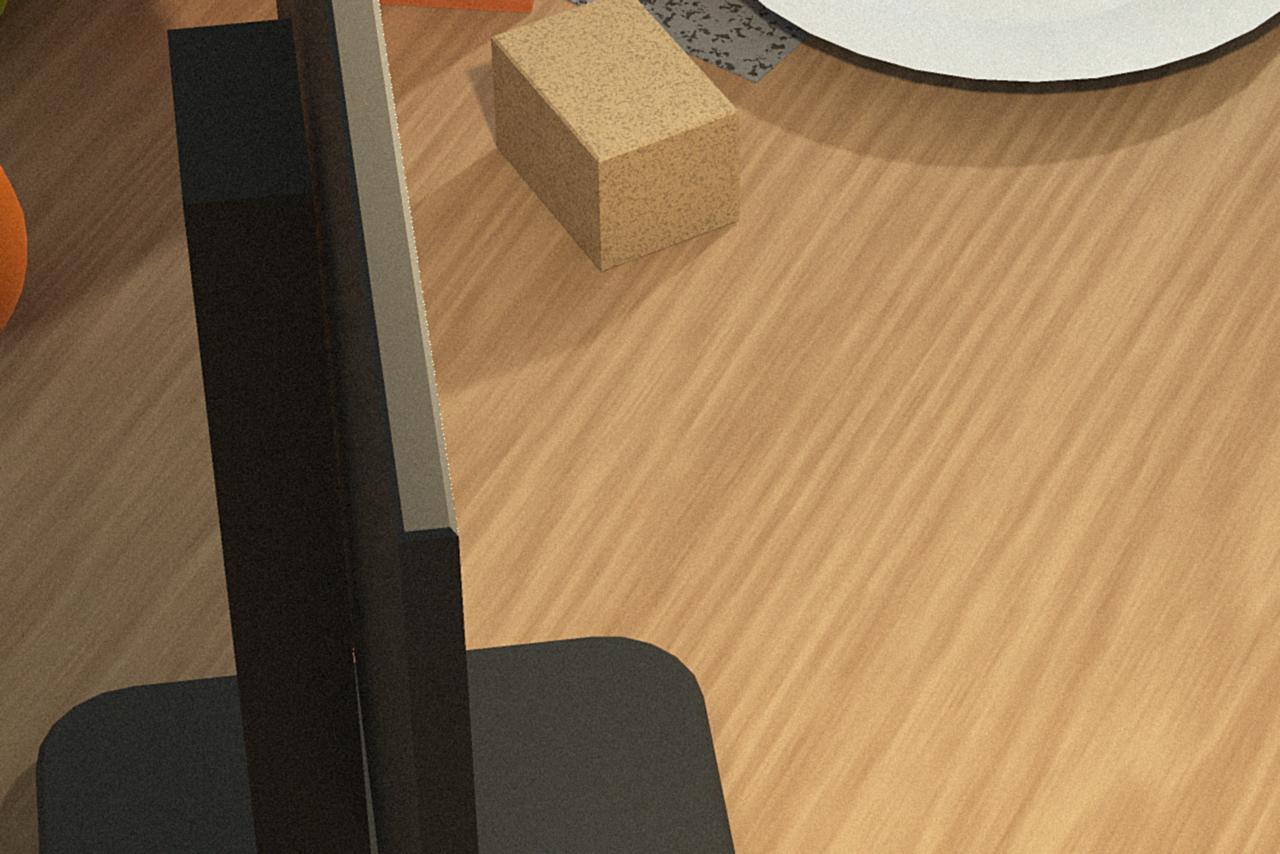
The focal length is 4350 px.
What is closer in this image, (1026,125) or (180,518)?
(180,518)

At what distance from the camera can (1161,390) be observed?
1.203 m

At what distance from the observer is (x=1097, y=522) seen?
1165 mm

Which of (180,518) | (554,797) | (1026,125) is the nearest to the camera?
(554,797)

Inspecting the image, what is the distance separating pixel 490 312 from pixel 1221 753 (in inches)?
10.09

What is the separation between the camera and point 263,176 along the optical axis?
838 mm

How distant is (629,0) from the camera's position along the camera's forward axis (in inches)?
49.88

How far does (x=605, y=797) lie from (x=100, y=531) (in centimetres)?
17.4

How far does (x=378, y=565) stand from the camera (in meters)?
0.687

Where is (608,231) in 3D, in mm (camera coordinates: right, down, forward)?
(-9, -55, 1233)

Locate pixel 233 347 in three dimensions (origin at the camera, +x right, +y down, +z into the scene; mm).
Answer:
(-80, -16, 859)

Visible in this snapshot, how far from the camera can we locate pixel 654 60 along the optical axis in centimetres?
124.6

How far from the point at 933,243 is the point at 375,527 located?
0.586m

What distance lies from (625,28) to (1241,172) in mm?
185

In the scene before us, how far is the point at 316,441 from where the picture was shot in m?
0.879

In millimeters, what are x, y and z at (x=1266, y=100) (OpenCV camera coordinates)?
(187, -97, 1295)

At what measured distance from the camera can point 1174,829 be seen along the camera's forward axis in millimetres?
1084

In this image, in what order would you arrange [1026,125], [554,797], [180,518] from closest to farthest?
[554,797]
[180,518]
[1026,125]

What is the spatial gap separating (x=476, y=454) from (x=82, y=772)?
6.20 inches

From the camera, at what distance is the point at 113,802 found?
3.554 feet

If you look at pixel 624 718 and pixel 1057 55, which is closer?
pixel 624 718

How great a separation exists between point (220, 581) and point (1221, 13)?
36.2 centimetres
